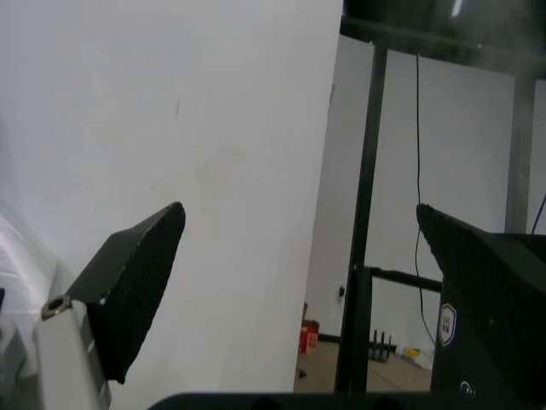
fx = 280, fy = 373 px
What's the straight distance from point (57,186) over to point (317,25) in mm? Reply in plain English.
Roughly 442mm in a straight line.
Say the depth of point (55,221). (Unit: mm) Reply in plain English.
About 350mm from the camera.
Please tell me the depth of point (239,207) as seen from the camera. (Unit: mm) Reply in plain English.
About 430mm from the camera.
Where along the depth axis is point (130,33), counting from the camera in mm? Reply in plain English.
I'd estimate 390mm.
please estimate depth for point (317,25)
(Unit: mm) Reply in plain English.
Approximately 486mm.
